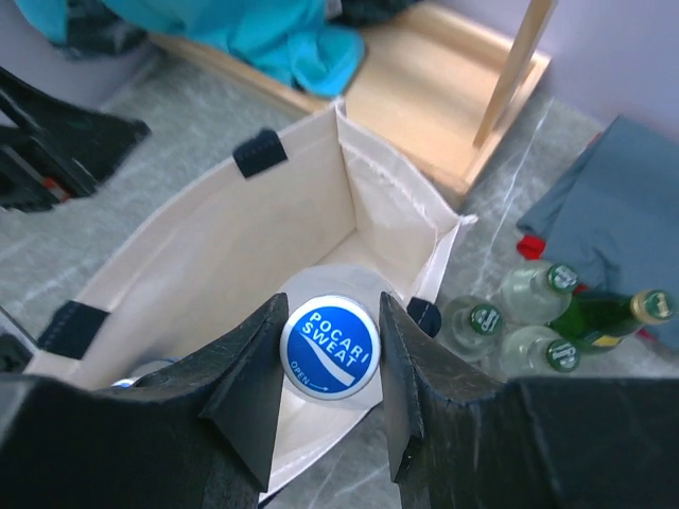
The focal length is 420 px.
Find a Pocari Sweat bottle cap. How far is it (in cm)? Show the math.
Pixel: (331, 336)
Edge pixels: (329, 295), (329, 399)
Span in the image = 399 − 295 = 104 px
Real span ≈ 3.0 cm
Depth = focal length × real span / span in the image = 420 × 3.0 / 104 = 12.1 cm
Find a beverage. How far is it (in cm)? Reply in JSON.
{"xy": [597, 318], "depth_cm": 38.7}
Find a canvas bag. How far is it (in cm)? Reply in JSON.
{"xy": [347, 200], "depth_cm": 46.8}
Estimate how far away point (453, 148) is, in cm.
57.5
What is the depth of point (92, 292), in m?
0.29
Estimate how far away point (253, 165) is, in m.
0.33
